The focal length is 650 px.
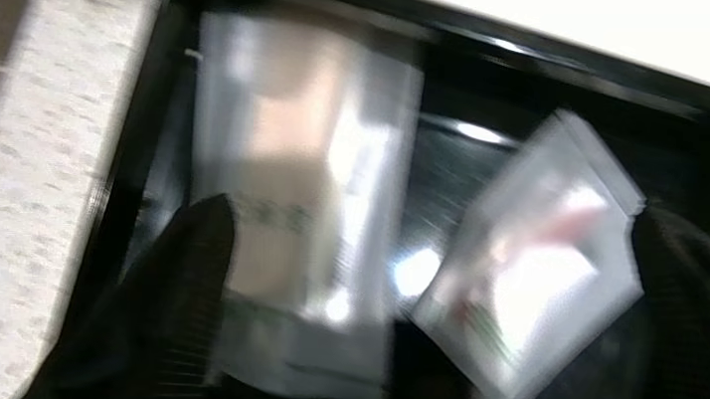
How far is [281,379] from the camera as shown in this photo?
0.22 metres

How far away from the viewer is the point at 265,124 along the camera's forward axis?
0.20 meters

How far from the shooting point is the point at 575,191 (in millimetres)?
222

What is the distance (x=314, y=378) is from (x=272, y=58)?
10.7 centimetres

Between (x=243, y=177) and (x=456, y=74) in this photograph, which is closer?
(x=243, y=177)

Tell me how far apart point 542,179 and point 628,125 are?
0.03 meters

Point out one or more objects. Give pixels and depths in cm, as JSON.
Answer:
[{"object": "squarer packet", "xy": [540, 275], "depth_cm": 21.7}, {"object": "long packet", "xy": [301, 205], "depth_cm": 20.1}]

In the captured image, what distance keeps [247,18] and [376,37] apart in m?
0.04

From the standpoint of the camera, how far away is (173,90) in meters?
0.22

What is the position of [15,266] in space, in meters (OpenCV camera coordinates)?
(-0.128, 0.025, 0.247)

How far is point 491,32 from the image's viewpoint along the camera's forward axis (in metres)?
0.19

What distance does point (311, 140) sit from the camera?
0.669ft

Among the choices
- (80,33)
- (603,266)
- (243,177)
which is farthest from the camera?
(80,33)

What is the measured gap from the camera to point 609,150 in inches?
9.25

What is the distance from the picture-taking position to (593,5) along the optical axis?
0.619 ft

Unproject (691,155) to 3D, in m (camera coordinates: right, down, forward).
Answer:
(0.119, -0.016, 0.228)

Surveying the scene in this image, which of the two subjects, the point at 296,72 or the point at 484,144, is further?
the point at 484,144

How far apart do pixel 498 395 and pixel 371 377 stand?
0.04 meters
